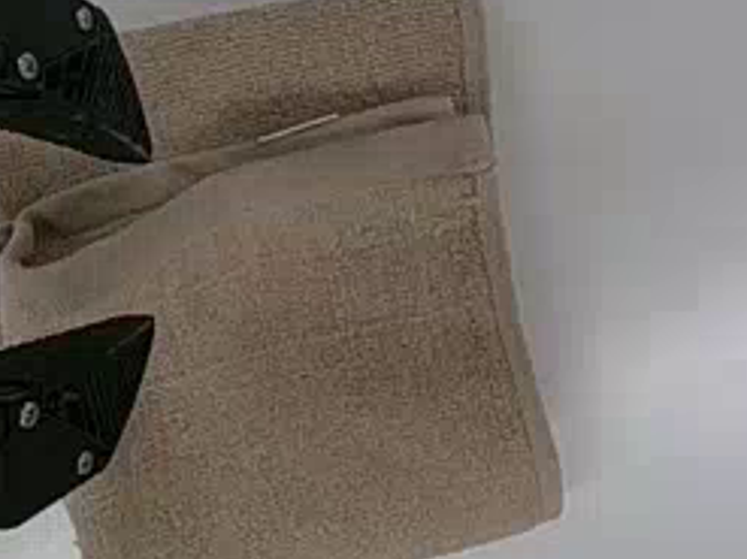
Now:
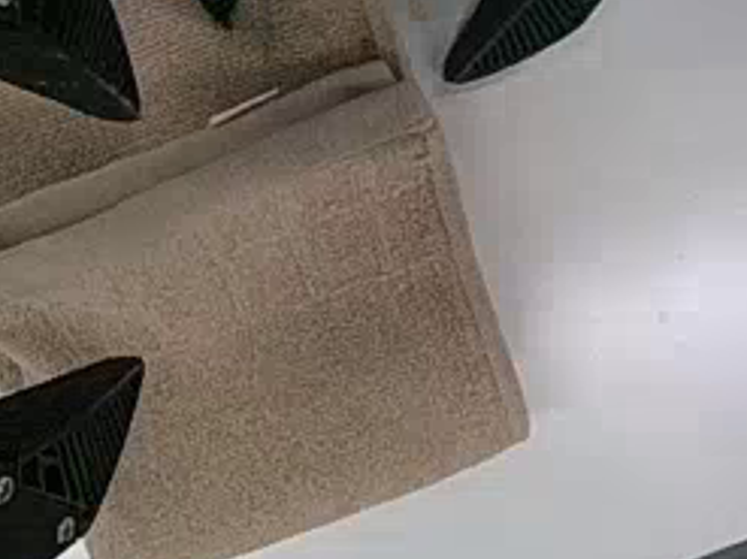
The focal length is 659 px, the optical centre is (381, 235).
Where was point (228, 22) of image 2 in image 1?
moved
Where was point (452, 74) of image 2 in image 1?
moved
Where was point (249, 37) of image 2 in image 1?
moved
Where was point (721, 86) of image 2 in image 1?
out of view
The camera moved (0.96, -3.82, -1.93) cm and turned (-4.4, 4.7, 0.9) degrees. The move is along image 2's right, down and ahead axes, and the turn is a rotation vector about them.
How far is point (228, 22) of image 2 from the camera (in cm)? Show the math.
Same point in image 1: it moved, so can't triangulate
Estimated depth ~ 23.2 cm
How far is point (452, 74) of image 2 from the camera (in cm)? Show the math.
Same point in image 1: it moved, so can't triangulate
Estimated depth ~ 26.0 cm
